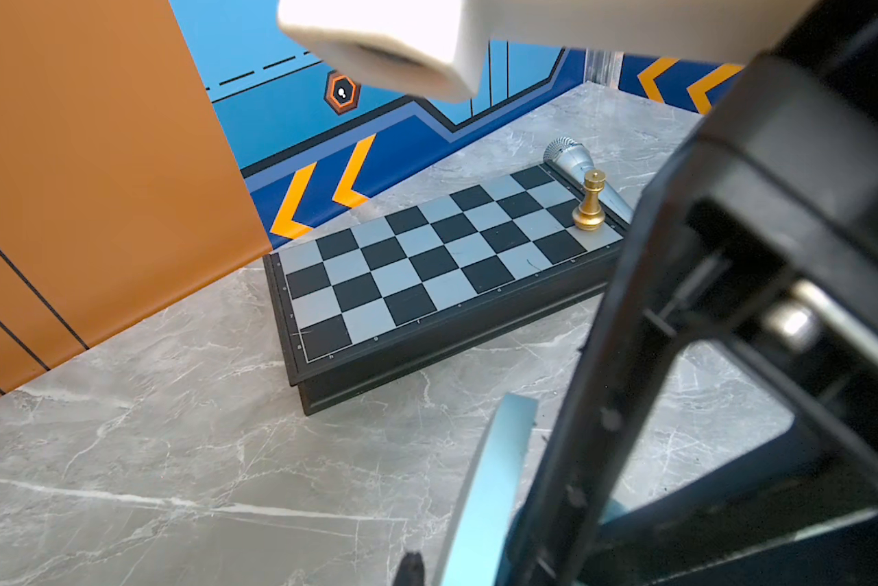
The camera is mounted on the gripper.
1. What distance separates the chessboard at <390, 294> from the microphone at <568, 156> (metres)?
About 0.253 m, straight-line.
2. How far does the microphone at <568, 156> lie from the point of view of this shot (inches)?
About 19.5 in from the camera.
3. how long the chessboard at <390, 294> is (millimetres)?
Approximately 276 mm.
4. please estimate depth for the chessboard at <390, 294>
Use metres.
Somewhere near 0.389 m.
